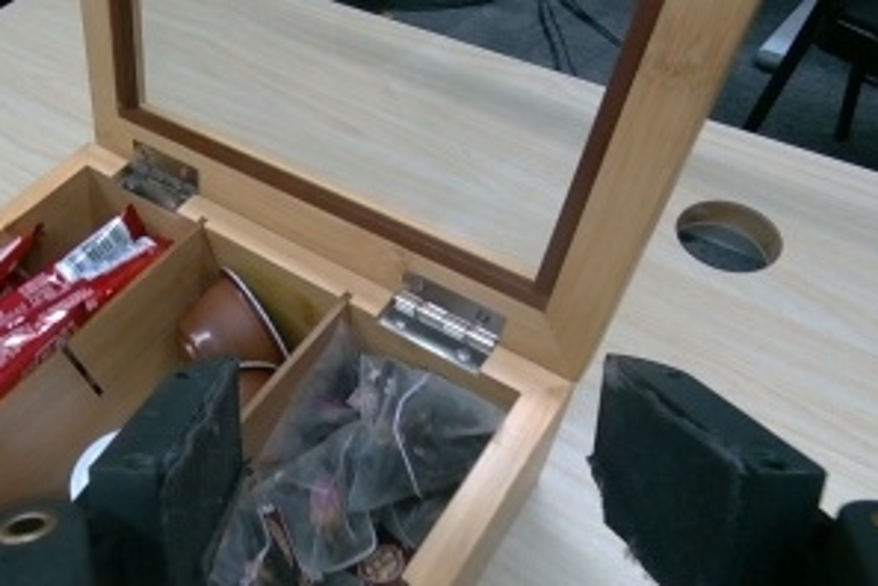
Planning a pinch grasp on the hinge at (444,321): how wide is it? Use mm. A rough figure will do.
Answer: 19 mm or so.
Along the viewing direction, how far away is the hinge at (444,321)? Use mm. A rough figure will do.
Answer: It's 213 mm away.
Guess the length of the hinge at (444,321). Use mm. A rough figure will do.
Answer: My estimate is 37 mm.
